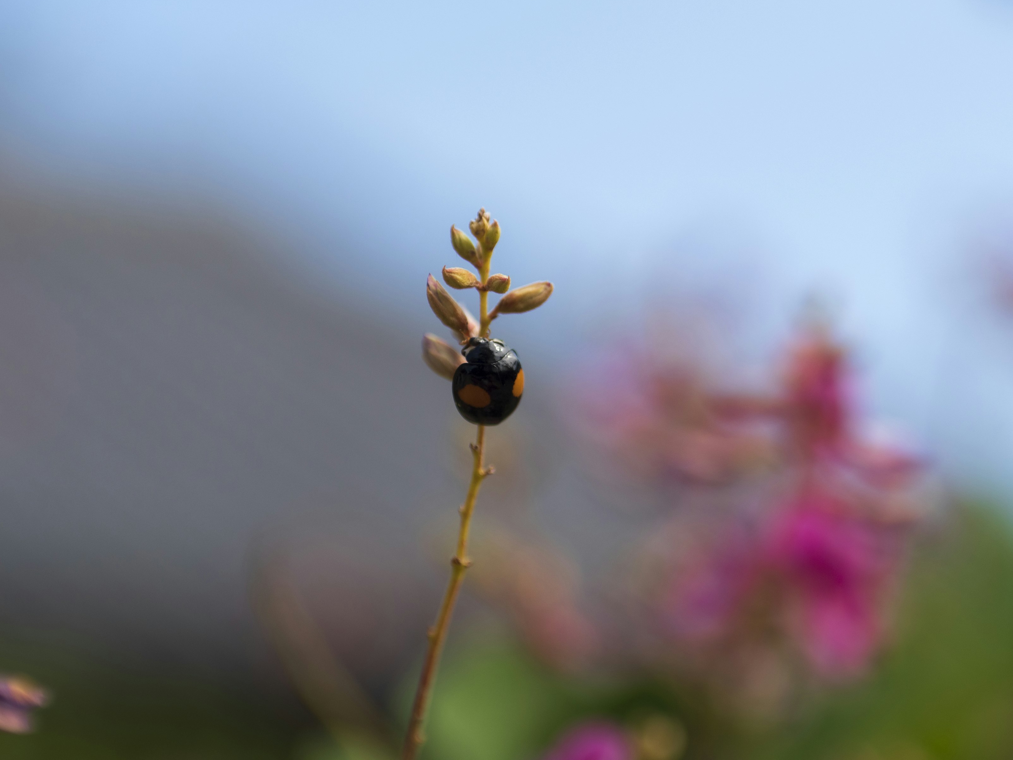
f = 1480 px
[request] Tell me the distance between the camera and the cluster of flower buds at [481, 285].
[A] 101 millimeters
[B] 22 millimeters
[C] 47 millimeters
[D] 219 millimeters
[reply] A
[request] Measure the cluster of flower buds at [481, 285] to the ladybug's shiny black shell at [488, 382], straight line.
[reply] 7 millimeters
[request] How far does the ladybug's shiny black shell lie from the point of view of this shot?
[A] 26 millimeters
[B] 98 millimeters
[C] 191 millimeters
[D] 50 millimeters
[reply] B
